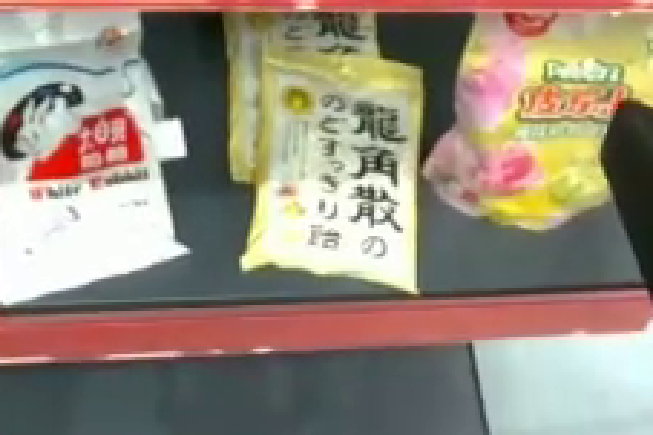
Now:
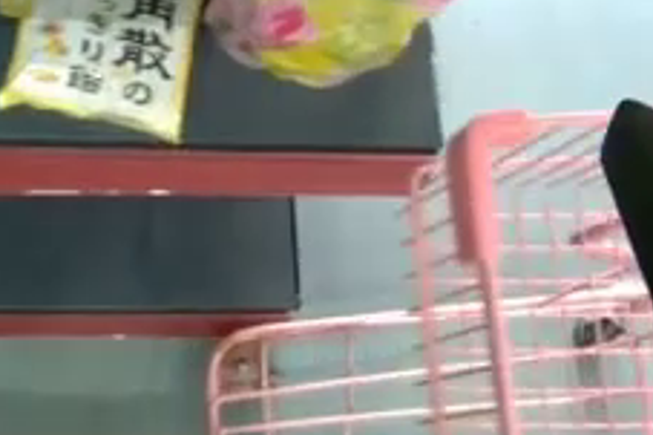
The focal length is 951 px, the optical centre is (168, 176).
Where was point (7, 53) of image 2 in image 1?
[248, 217]
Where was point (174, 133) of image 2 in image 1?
[411, 284]
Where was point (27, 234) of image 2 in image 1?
[216, 396]
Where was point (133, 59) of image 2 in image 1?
[367, 214]
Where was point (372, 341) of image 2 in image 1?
out of view
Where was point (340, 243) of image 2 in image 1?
[523, 388]
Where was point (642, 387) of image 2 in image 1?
out of view
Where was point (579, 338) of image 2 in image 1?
out of view
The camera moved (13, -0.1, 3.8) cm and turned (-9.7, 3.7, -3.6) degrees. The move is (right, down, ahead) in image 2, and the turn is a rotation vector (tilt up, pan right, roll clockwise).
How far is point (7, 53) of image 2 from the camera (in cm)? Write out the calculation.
In image 1: (248, 217)
Lens distortion: small
With the camera's turn undone = (248, 217) rotated by (9.7, -3.7, 3.6) degrees = (189, 59)
Shift in x = 189 - 7 = 182 px
Pixels from centre = 189 - 168 = 21 px
Depth = (focal length * move right - pixels from centre * move ahead) / shift = (951 * 13 - 21 * 3.8) / 182 = (12363 - 79.8) / 182 = 12283.2 / 182 = 67.5 cm
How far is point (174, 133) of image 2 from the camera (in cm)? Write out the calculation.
In image 1: (411, 284)
Lens distortion: small
With the camera's turn undone = (411, 284) rotated by (9.7, -3.7, 3.6) degrees = (343, 135)
Shift in x = 343 - 174 = 169 px
Pixels from centre = 343 - 168 = 175 px
Depth = (focal length * move right - pixels from centre * move ahead) / shift = (951 * 13 - 175 * 3.8) / 169 = (12363 - 665) / 169 = 11698 / 169 = 69.2 cm
